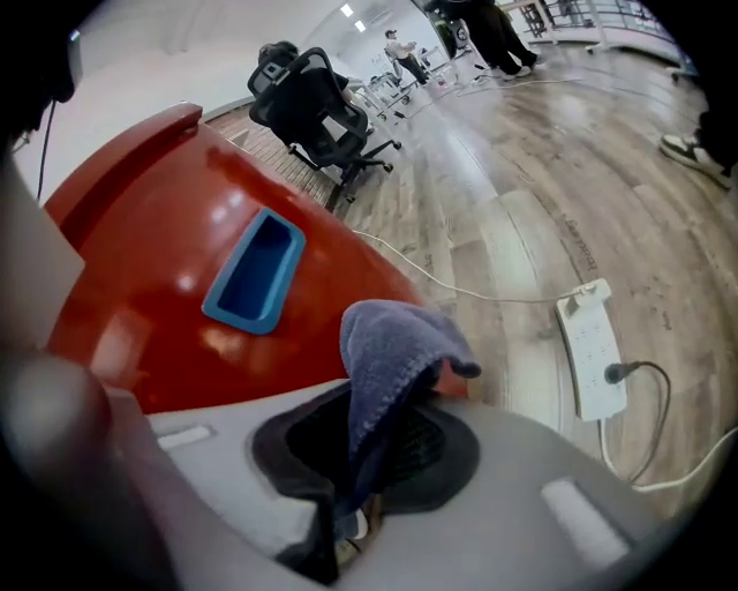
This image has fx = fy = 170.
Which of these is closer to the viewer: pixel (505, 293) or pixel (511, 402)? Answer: pixel (511, 402)
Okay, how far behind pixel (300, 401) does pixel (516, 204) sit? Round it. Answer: 31 centimeters
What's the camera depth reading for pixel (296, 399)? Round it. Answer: 7 centimeters
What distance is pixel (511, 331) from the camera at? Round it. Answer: 30 centimeters
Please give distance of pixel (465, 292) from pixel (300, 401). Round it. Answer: 44 centimeters
